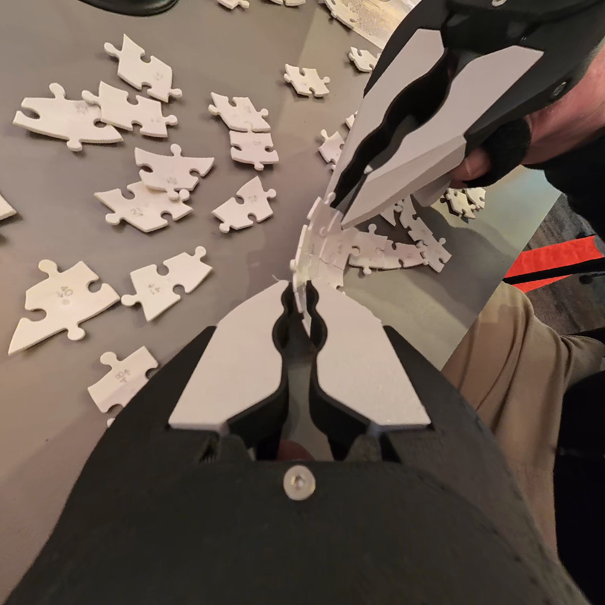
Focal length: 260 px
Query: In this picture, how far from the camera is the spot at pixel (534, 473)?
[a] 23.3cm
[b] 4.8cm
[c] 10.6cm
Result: [a] 23.3cm
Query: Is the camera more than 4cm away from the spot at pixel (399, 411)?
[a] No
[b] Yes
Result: [b] Yes
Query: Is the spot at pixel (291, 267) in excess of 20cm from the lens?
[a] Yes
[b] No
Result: [b] No
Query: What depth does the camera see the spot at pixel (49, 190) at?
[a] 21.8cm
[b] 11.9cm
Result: [b] 11.9cm
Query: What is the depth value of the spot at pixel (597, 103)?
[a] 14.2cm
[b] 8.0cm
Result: [a] 14.2cm
